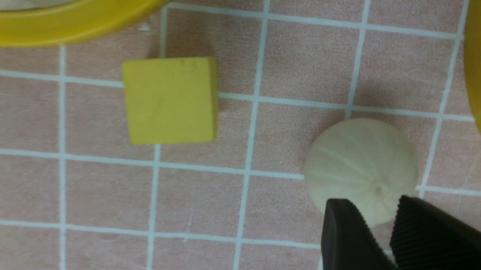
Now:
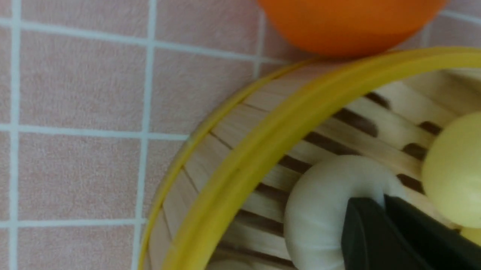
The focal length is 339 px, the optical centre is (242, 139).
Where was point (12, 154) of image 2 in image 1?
out of view
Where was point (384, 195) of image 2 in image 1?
on the gripper
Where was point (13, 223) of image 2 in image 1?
out of view
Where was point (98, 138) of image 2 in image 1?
out of view
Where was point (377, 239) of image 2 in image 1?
on the gripper
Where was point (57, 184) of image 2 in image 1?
out of view
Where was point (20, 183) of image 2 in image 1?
out of view
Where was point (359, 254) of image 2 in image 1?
on the gripper
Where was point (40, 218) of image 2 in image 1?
out of view
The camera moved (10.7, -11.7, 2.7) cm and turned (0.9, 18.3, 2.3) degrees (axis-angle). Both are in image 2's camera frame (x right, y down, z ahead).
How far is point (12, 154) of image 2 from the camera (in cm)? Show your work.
Same point in image 1: out of view, so can't triangulate
Estimated depth: about 13.6 cm
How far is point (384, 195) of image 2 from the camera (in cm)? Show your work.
Same point in image 1: it moves with the camera, so can't triangulate
Estimated depth: about 11.8 cm
